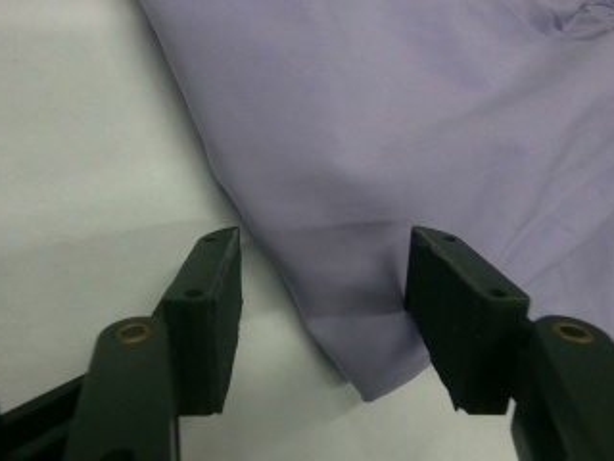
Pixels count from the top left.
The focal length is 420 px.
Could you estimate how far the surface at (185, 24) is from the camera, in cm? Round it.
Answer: 9 cm.
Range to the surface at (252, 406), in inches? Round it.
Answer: 4 in.
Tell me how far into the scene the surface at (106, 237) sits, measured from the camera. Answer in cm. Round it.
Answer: 10 cm.
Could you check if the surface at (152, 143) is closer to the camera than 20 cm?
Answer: Yes.
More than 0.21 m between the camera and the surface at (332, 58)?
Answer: No.
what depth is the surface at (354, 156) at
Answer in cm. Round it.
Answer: 9 cm.
